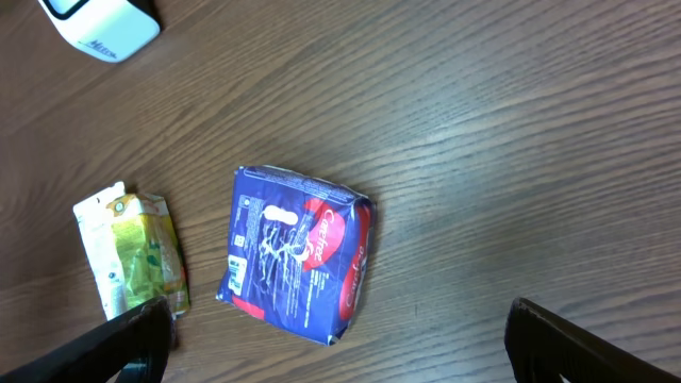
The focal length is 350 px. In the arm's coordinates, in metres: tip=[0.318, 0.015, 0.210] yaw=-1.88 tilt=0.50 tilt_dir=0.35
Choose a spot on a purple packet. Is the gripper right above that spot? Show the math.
Purple packet: pixel (301, 222)
Where the gripper would land: (418, 221)
Offset right in the image ≈ -0.085 m
Offset up in the image ≈ 0.002 m
Image right, in the arm's axes = (cos(yaw), sin(yaw)) = (cos(-1.88), sin(-1.88)) = (-0.304, -0.953)
Image up, in the arm's axes = (-sin(yaw), cos(yaw)) = (0.953, -0.304)
Move = offset right · image right + offset up · image up = -0.085 · (-0.304, -0.953) + 0.002 · (0.953, -0.304) = (0.028, 0.080) m
Target = tip + move = (0.318, 0.015) + (0.028, 0.080) = (0.346, 0.095) m
Length of the move = √(0.028² + 0.080²) = 0.085 m
Lined up (within 0.02 m)? 0.085 ≥ 0.02, so no
